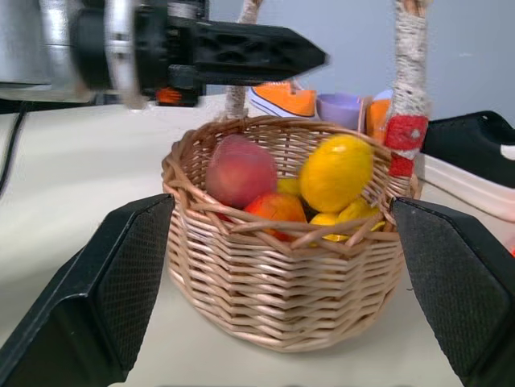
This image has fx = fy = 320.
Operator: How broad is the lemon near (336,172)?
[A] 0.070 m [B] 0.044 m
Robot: A
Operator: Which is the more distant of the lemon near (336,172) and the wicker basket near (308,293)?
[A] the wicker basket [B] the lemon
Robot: B
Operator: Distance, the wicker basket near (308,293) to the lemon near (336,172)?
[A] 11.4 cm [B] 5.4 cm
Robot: A
